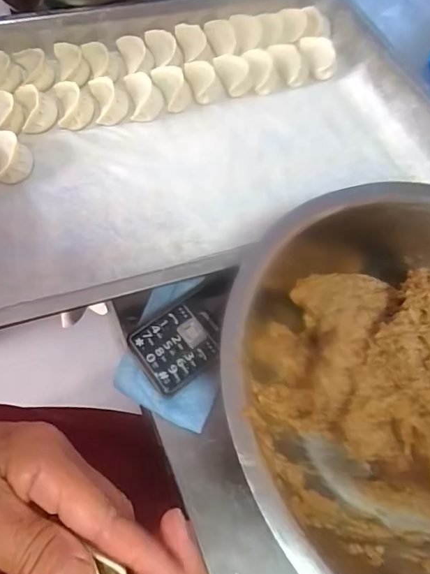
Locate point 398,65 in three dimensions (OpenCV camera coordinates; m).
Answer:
(0.187, -0.231, 0.478)

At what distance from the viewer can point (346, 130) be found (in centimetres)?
49.1

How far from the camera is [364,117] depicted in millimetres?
508

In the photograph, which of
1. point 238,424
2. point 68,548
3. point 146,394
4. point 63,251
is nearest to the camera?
point 68,548

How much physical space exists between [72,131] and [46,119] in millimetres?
28

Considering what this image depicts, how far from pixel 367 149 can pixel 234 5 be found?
23.2 centimetres

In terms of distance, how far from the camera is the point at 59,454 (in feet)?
0.69

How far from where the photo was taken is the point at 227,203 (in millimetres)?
422

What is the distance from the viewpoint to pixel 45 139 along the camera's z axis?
419mm

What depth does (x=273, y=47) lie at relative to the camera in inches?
19.84

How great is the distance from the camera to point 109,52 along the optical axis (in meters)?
0.46

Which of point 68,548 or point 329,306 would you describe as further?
point 329,306

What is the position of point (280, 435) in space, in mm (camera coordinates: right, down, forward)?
(43, 100, 334)

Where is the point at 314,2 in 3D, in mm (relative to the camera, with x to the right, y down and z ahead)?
(115, -337, 521)

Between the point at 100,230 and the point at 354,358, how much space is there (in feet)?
0.73

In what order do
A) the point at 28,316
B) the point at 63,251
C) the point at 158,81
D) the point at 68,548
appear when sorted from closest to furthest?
the point at 68,548 → the point at 28,316 → the point at 63,251 → the point at 158,81

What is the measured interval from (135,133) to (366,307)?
0.899 ft

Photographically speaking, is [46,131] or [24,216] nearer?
[24,216]

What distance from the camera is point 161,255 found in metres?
0.39

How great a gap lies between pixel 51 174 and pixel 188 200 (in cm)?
13.3

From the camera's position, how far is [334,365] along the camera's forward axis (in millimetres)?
315

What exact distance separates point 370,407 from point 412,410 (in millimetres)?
26
